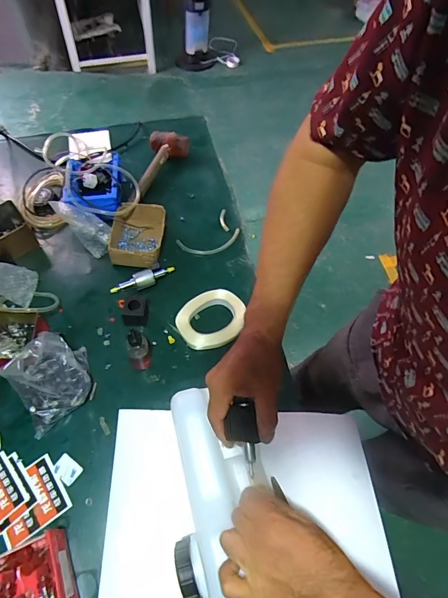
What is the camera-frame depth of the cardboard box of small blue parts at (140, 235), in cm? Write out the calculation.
Edges: (138, 203), (138, 268)
Real span parallel to the image plane ≈ 13.6 cm
Apparent span = 268 - 203 = 65 px
Focal length ≈ 360 px
Depth = focal length × real span / apparent span = 360 × 13.6 / 65 = 75.3 cm
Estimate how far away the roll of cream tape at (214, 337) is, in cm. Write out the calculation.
Edges: (175, 319), (244, 319)
Real span parallel to the image plane ≈ 12.8 cm
Apparent span = 244 - 175 = 69 px
Depth = focal length × real span / apparent span = 360 × 12.8 / 69 = 66.8 cm
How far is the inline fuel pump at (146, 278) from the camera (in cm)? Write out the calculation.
Edges: (109, 291), (174, 268)
Real span parallel to the image plane ≈ 13.8 cm
Apparent span = √((174 - 109)² + (291 - 268)²) = 69 px
Depth = focal length × real span / apparent span = 360 × 13.8 / 69 = 72.0 cm
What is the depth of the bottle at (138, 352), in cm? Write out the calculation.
Edges: (138, 329), (140, 370)
Real span parallel to the image plane ≈ 7.0 cm
Apparent span = √((140 - 138)² + (370 - 329)²) = 41 px
Depth = focal length × real span / apparent span = 360 × 7.0 / 41 = 61.5 cm
